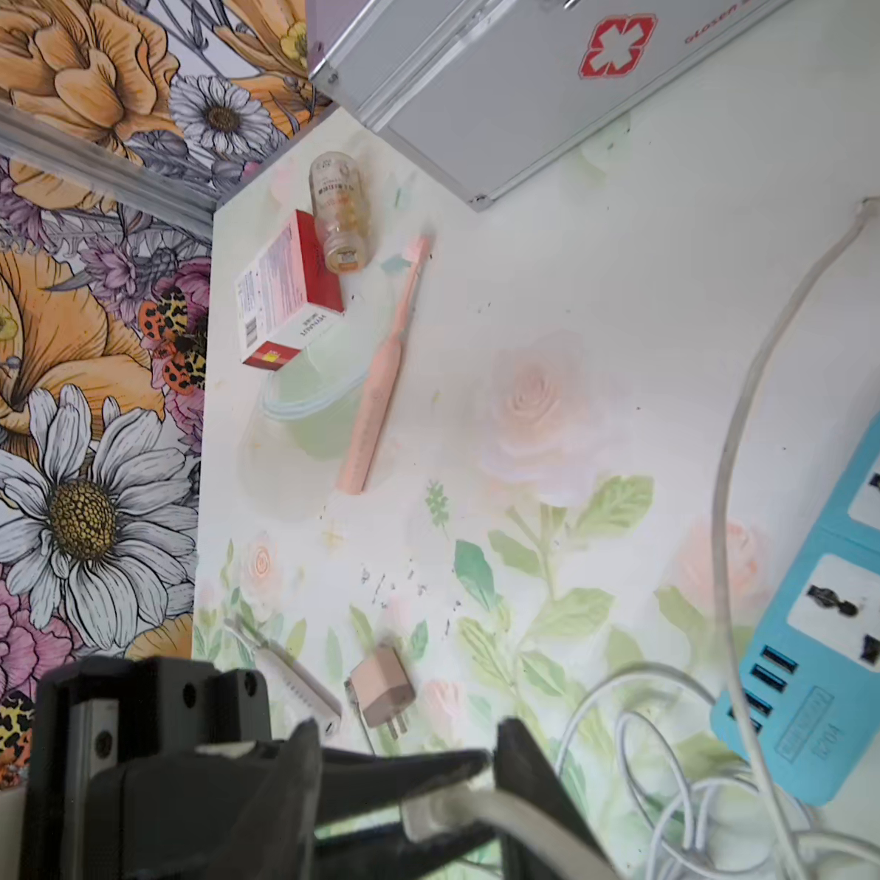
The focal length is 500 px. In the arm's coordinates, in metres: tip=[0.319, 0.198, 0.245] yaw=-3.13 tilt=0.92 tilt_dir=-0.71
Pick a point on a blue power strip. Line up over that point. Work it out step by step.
Blue power strip: at (878, 601)
Going straight down, the gripper lands at: (726, 592)
Error right in the picture ~ 0.060 m
Error up in the picture ~ 0.006 m
Picture right, in the arm's axes = (cos(yaw), sin(yaw)) = (cos(-3.13), sin(-3.13)) = (-1.000, -0.012)
Picture up, in the arm's axes = (-sin(yaw), cos(yaw)) = (0.012, -1.000)
Move = error right * picture right + error up * picture up = 0.060 * (-1.000, -0.012) + 0.006 * (0.012, -1.000) = (-0.060, -0.007) m
New position = tip + move = (0.319, 0.198) + (-0.060, -0.007) = (0.259, 0.191) m
Distance to move = sqrt((-0.060)**2 + (-0.007)**2) = 0.060 m
Already lined up (within 0.02 m)? 0.060 >= 0.02, so no
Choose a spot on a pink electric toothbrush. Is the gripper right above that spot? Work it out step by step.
Pink electric toothbrush: at (387, 362)
Going straight down, the gripper lands at: (726, 592)
Error right in the picture ~ -0.248 m
Error up in the picture ~ 0.161 m
Picture right, in the arm's axes = (cos(yaw), sin(yaw)) = (cos(-3.13), sin(-3.13)) = (-1.000, -0.012)
Picture up, in the arm's axes = (-sin(yaw), cos(yaw)) = (0.012, -1.000)
Move = error right * picture right + error up * picture up = -0.248 * (-1.000, -0.012) + 0.161 * (0.012, -1.000) = (0.250, -0.158) m
New position = tip + move = (0.319, 0.198) + (0.250, -0.158) = (0.569, 0.040) m
Distance to move = sqrt(0.250**2 + (-0.158)**2) = 0.296 m
Lined up (within 0.02 m)? 0.296 >= 0.02, so no
